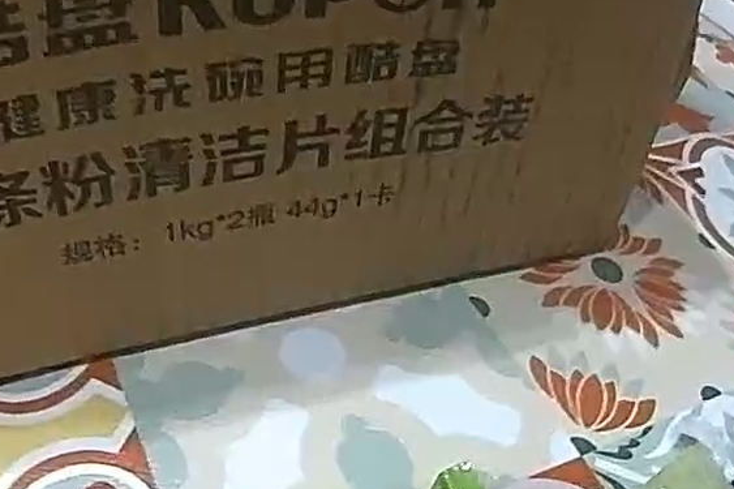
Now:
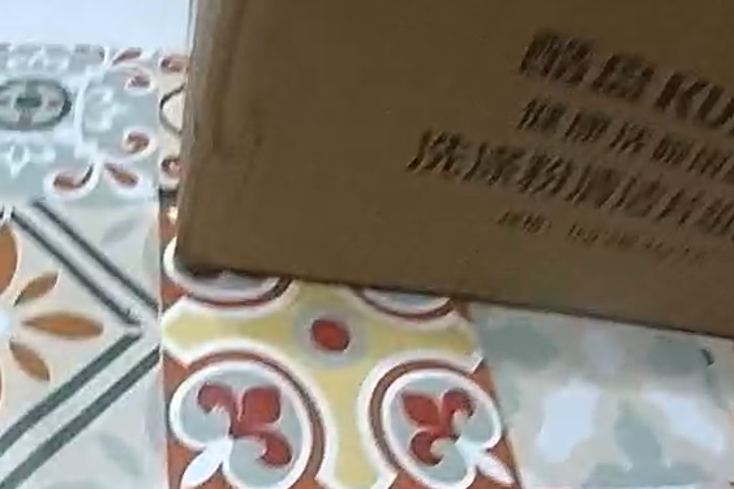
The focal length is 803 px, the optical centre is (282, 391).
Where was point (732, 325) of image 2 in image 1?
[501, 253]
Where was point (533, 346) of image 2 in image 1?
[207, 384]
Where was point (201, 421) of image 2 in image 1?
out of view
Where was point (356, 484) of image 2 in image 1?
out of view
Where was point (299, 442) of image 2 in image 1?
out of view
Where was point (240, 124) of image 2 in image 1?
out of view
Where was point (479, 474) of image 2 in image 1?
out of view
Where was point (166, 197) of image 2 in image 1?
out of view
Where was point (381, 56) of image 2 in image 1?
out of view
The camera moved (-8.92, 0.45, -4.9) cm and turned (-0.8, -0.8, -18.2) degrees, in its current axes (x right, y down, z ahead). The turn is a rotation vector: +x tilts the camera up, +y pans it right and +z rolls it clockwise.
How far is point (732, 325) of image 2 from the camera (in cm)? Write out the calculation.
Same point in image 1: (501, 253)
Lens distortion: too large to triangulate
Depth by eye: about 25.1 cm
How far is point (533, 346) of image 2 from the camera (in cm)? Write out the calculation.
Same point in image 1: (207, 384)
Lens distortion: too large to triangulate
Depth by eye: about 23.4 cm
